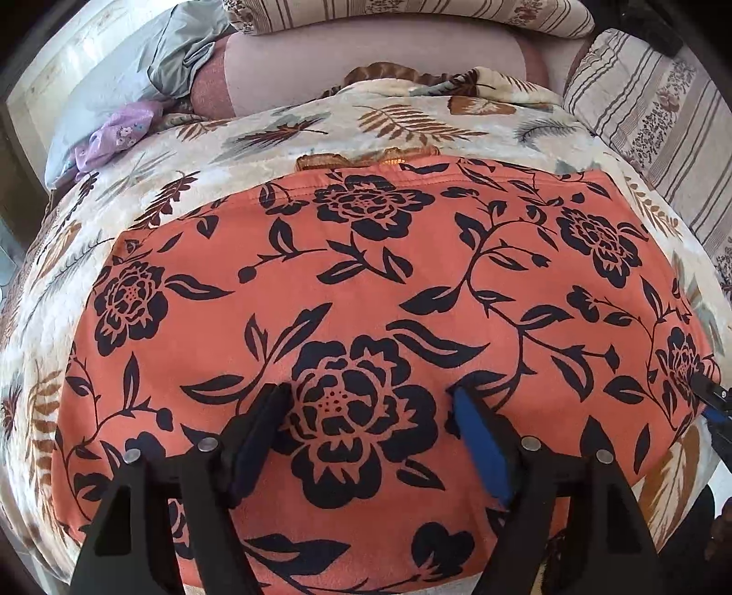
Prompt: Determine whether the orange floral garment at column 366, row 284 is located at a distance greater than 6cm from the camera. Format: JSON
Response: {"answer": true}

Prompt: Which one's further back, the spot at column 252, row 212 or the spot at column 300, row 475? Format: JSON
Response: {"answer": "spot at column 252, row 212"}

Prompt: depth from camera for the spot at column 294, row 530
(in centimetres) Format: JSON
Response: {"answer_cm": 7.8}

